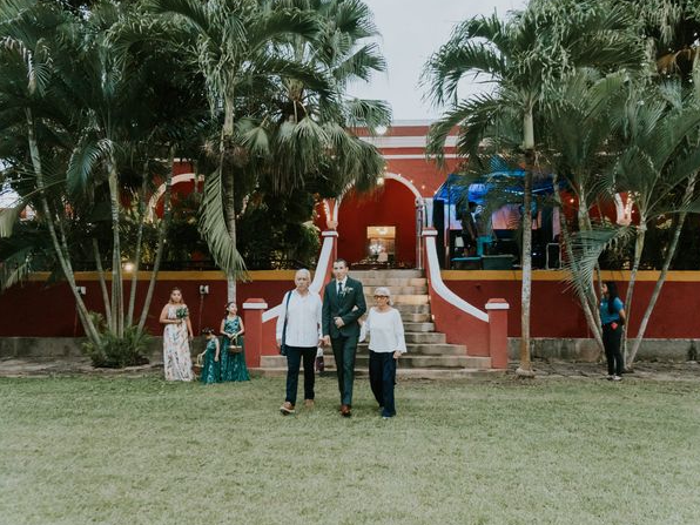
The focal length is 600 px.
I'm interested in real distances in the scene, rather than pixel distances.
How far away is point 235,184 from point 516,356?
640cm

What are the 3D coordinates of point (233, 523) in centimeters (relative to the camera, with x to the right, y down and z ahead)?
(-66, 148, 340)

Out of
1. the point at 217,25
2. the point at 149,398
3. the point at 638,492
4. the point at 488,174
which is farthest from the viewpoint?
the point at 488,174

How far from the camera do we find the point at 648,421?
617cm

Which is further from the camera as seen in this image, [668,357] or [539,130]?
[668,357]

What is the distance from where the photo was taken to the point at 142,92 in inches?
388

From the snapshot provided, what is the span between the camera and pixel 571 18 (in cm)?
821

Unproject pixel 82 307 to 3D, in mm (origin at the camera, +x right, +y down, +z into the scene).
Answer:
(-4621, 772, 10407)

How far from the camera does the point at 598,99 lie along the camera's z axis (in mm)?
8354

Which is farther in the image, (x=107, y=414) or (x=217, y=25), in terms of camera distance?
(x=217, y=25)

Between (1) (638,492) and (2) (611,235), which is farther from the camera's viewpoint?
(2) (611,235)

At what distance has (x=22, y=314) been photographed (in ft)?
43.7

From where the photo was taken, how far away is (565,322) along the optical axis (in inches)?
476

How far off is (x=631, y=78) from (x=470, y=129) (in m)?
2.45

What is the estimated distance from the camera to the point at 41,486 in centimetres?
401

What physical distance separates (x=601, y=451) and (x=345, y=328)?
104 inches

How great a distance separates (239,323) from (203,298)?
4090 mm

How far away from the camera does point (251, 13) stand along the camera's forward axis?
8970 mm

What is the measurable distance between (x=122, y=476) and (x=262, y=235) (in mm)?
8639

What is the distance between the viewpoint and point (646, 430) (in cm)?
575

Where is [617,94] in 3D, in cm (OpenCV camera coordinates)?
(384, -241, 860)

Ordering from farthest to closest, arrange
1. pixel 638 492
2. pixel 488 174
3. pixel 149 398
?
1. pixel 488 174
2. pixel 149 398
3. pixel 638 492

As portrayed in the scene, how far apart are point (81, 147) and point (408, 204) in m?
11.8
